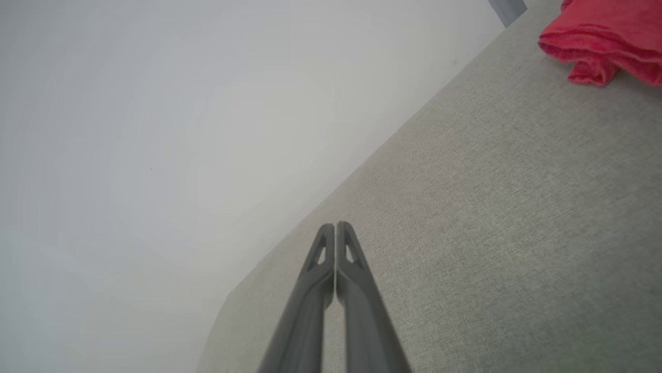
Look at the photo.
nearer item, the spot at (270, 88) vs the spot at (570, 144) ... spot at (570, 144)
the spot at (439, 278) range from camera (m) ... 0.204
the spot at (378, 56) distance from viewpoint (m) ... 0.544
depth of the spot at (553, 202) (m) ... 0.170
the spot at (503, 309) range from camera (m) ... 0.160
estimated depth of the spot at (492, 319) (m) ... 0.162
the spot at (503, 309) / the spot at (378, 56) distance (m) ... 0.522
